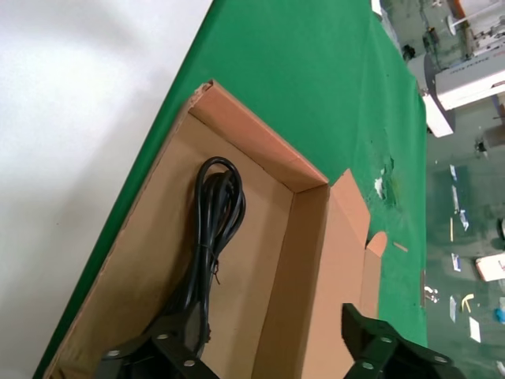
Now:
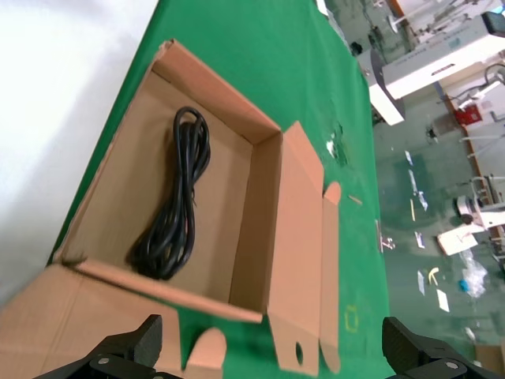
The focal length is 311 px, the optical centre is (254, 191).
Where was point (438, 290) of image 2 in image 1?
[470, 318]
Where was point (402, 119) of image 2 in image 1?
[450, 132]
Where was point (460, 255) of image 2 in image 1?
[499, 282]
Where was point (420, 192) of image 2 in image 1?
[462, 210]
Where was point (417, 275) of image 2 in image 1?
[449, 301]
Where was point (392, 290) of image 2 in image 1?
hidden
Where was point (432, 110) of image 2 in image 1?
[484, 122]
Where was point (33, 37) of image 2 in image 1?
[48, 82]
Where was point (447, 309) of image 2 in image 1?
[478, 339]
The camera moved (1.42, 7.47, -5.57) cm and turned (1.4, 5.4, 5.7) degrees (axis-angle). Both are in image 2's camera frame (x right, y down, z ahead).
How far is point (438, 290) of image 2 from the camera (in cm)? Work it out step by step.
Match in image 1: (470, 318)
Lens distortion: small
With the camera's turn undone = (470, 318) rotated by (-1.4, -5.4, -5.7) degrees = (442, 299)
Disparity in y = 299 - 290 = 9 px, too small to triangulate
Depth ~ 321.2 cm
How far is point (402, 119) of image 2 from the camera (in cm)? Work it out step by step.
Match in image 1: (450, 132)
Lens distortion: small
With the camera's turn undone = (450, 132) rotated by (-1.4, -5.4, -5.7) degrees = (405, 126)
Disparity in y = 126 - 119 = 7 px, too small to triangulate
Depth ~ 299.6 cm
